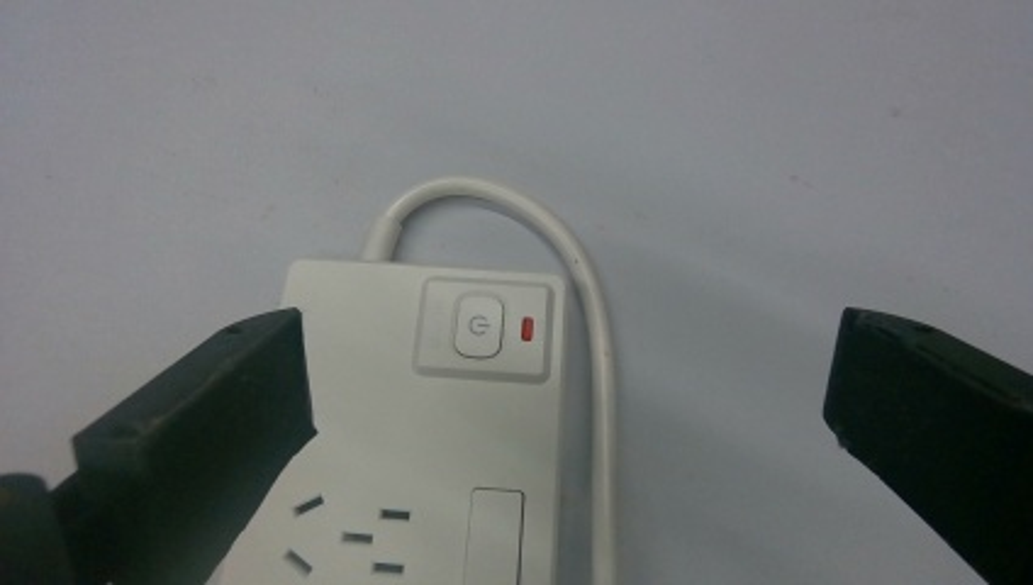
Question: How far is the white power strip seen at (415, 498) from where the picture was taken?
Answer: ~139 millimeters

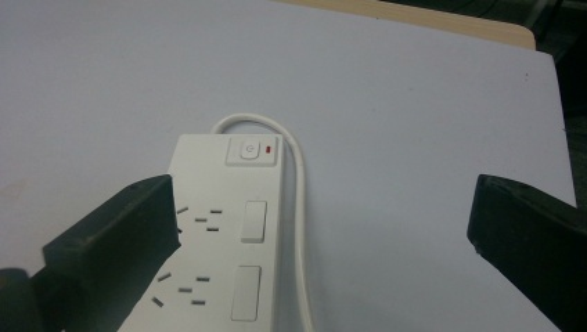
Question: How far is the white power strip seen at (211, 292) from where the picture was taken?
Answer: ~172 millimeters

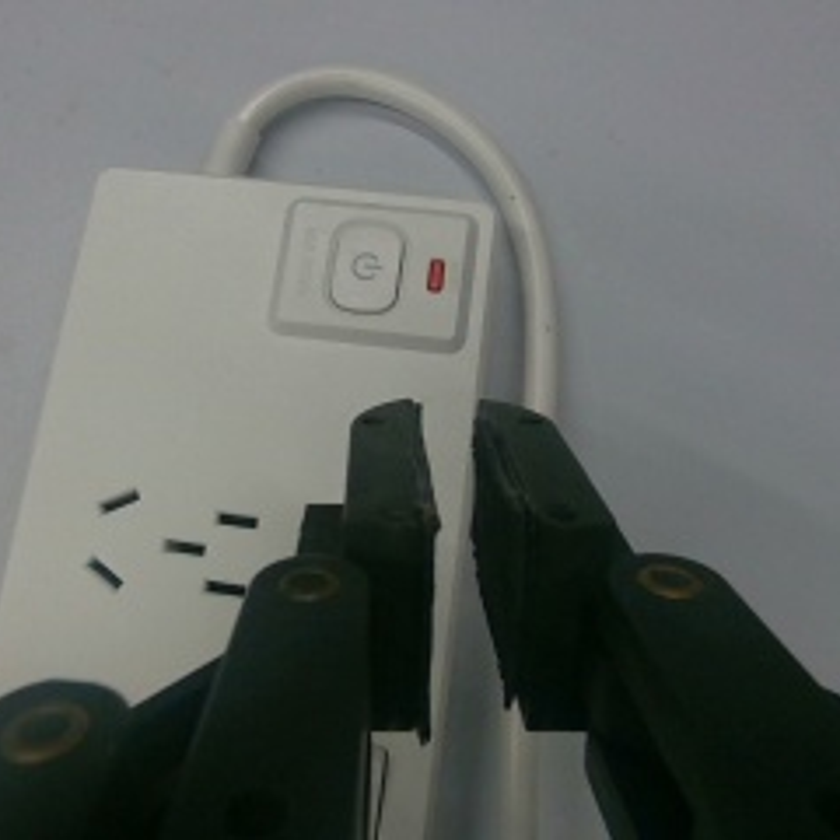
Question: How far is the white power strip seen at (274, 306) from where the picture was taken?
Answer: ~150 millimeters

